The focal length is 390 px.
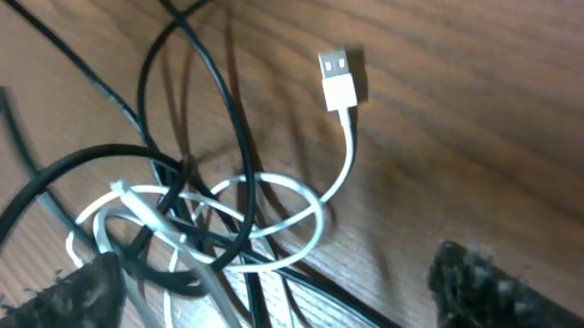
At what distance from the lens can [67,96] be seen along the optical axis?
0.247 metres

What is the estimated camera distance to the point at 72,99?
9.62 inches

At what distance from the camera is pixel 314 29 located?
0.194 m

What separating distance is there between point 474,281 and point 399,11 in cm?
13.8

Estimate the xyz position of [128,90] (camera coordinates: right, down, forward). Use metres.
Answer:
(-0.100, -0.045, 0.229)

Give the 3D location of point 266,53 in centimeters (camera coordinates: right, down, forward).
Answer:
(-1.3, -5.8, 20.1)

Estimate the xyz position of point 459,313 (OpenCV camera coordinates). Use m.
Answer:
(0.033, 0.030, 0.081)

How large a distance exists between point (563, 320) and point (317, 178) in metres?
0.124

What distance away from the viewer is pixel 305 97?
0.625 feet

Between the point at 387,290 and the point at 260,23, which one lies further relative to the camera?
the point at 260,23

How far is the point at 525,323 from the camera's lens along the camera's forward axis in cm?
6.7

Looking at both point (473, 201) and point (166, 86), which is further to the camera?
point (166, 86)

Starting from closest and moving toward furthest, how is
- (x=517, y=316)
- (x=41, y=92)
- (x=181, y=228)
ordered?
(x=517, y=316) → (x=181, y=228) → (x=41, y=92)

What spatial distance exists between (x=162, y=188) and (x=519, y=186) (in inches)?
6.53

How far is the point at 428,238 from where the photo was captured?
164mm

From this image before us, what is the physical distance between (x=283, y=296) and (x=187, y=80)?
4.96 inches

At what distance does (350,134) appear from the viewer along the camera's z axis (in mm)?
178

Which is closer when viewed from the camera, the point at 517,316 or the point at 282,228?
the point at 517,316

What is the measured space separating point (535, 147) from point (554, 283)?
0.050m

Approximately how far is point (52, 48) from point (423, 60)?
24.5 centimetres

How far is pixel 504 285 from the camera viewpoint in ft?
0.249

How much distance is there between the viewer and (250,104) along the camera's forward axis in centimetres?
20.0

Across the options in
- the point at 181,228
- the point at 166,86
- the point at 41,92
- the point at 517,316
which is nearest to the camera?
the point at 517,316
